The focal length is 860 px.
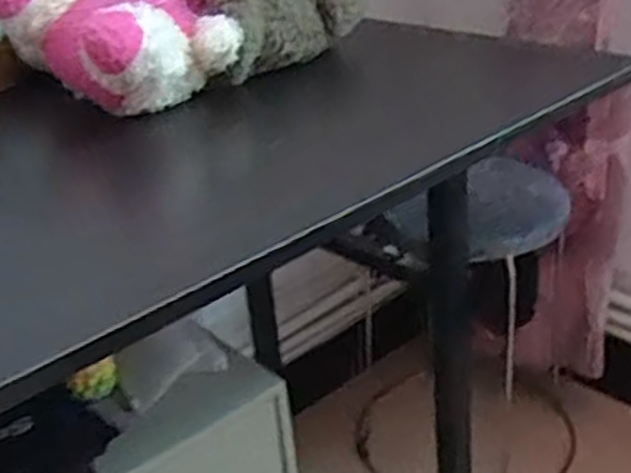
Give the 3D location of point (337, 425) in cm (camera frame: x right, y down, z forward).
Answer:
(3.9, 34.7, 157.7)

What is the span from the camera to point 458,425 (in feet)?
3.619

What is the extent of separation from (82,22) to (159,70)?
0.085 m

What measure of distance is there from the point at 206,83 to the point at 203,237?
0.202m

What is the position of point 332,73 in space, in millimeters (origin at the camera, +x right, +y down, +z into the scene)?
(19, -181, 948)

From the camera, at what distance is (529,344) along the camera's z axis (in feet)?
4.596

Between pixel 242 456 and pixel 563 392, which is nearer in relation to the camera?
pixel 242 456

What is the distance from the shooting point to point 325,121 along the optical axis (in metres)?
0.953

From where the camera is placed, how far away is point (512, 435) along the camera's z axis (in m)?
1.377

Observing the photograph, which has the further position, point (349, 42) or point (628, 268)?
point (628, 268)

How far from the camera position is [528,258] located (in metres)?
1.183

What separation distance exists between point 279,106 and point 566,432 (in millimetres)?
799

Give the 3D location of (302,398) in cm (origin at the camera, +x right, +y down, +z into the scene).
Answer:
(-2.5, 29.3, 155.6)

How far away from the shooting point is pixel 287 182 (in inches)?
38.47

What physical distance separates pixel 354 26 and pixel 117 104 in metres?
0.300

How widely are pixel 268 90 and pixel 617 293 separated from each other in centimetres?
76.6

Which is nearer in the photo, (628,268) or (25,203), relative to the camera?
(25,203)

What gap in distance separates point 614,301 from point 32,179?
962mm

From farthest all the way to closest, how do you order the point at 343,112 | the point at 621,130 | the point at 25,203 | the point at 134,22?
the point at 621,130
the point at 343,112
the point at 25,203
the point at 134,22

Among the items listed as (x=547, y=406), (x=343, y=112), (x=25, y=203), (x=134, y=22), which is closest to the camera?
(x=134, y=22)

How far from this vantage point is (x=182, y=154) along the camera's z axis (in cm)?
88.6

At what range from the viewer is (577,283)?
137.0 centimetres

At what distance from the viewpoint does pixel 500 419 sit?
1391mm
